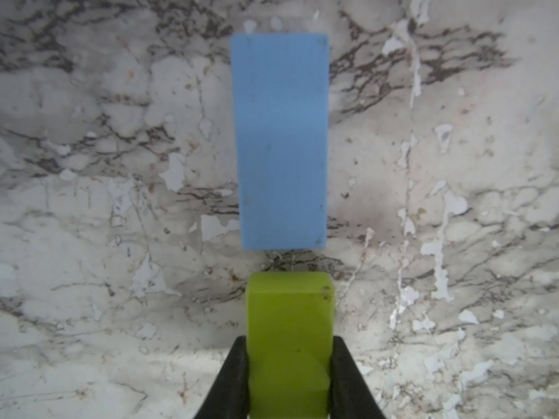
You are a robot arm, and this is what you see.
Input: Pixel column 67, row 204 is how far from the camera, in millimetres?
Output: 92 mm
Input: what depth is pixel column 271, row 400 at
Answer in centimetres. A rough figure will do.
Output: 8 cm
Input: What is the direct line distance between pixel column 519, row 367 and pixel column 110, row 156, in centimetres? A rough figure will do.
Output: 20 cm
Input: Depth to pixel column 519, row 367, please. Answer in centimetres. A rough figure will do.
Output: 11 cm
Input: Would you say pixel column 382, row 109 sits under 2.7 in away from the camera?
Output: no
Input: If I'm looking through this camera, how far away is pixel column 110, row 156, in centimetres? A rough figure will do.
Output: 9 cm
